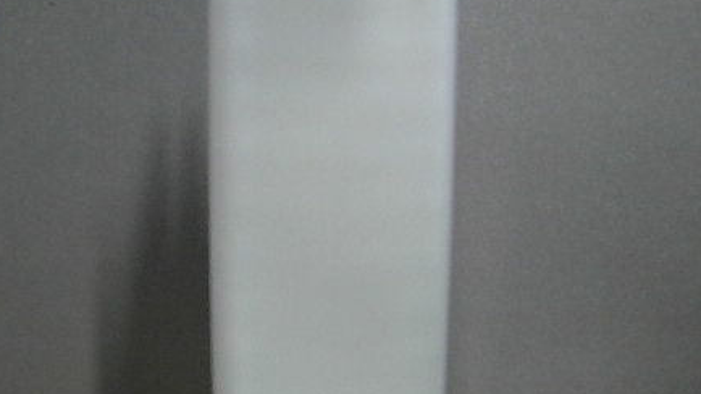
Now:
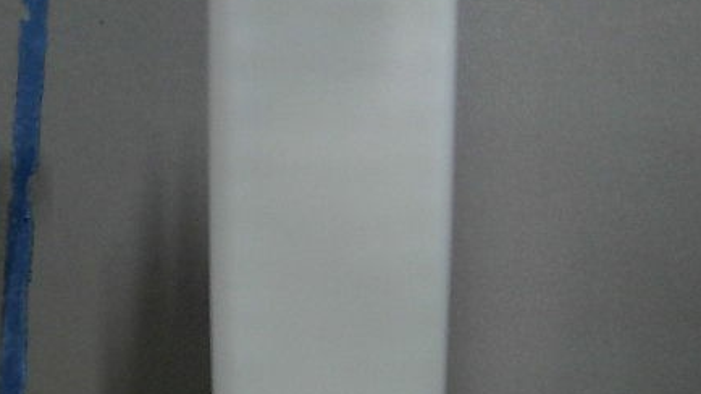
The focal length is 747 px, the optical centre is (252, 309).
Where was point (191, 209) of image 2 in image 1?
[148, 205]
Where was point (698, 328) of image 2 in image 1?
[681, 334]
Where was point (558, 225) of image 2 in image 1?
[536, 224]
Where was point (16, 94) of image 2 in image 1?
out of view
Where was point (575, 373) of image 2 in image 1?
[554, 381]
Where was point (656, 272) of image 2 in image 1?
[638, 274]
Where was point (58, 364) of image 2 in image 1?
[4, 372]
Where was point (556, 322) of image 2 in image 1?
[534, 327]
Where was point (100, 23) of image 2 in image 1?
[50, 4]
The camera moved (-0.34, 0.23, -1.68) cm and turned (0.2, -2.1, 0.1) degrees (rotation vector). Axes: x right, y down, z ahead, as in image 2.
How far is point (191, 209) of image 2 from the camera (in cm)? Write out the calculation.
In image 1: (148, 205)
Lens distortion: small
With the camera's turn undone = (148, 205) rotated by (-0.2, 2.1, -0.1) degrees = (176, 208)
Shift in x = 176 - 191 = -15 px
Pixels from centre = 176 - 252 = -76 px
Depth = (focal length × move right - pixels from centre × move ahead) / shift = (747 × (-0.34) - (-76) × (-1.68)) / (-15) = (-253.98 - 127.68) / (-15) = -381.66 / (-15) = 25.4 cm
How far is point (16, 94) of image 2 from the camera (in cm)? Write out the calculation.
In image 1: out of view, so can't triangulate
Depth by eye ≈ 26.5 cm
